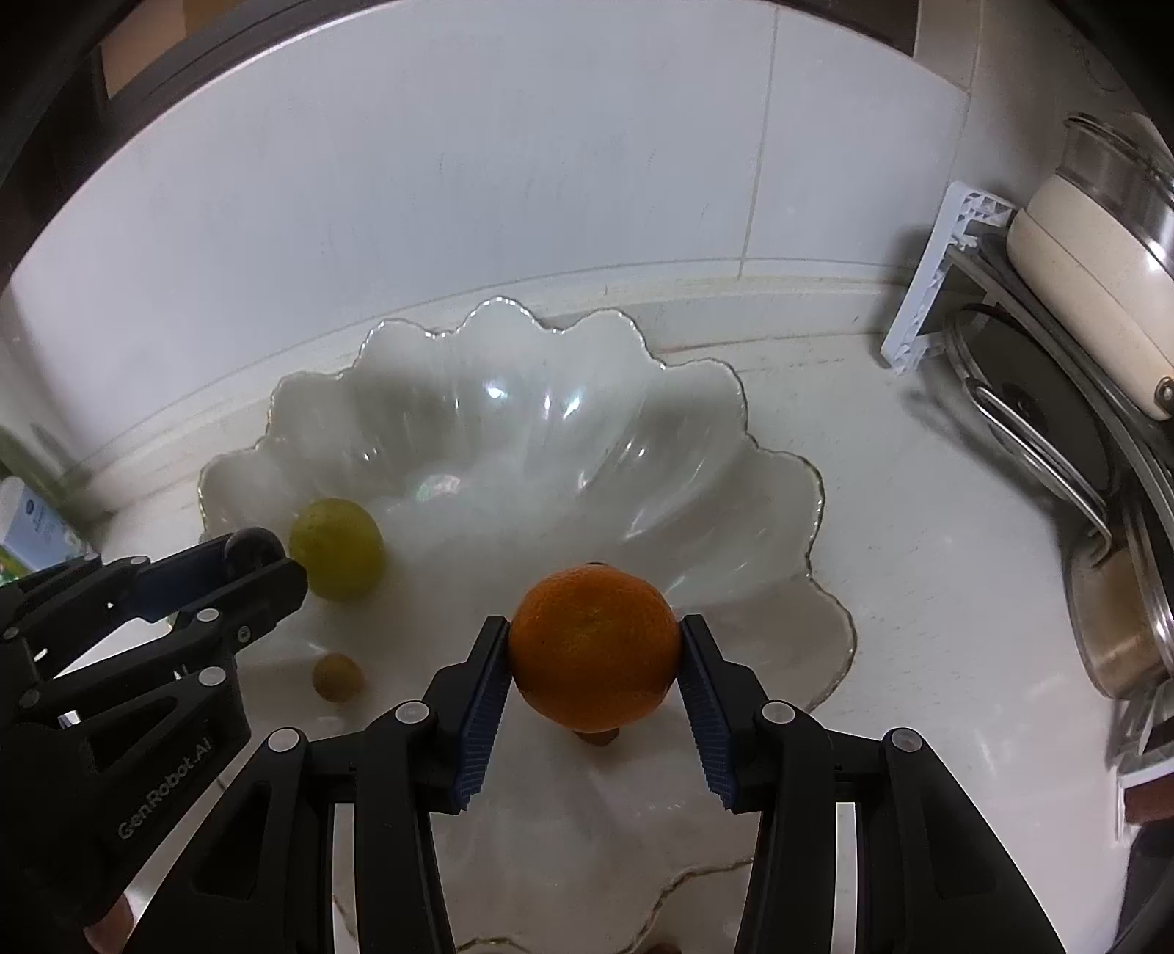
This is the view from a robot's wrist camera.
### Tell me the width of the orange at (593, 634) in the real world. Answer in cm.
Somewhere near 4.2 cm.

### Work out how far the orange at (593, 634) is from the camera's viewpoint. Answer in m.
Roughly 0.101 m.

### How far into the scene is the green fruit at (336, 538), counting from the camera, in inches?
Close to 6.8 in.

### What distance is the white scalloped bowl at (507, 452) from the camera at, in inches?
Approximately 9.2 in.

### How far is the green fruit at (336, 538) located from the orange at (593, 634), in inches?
~5.3 in

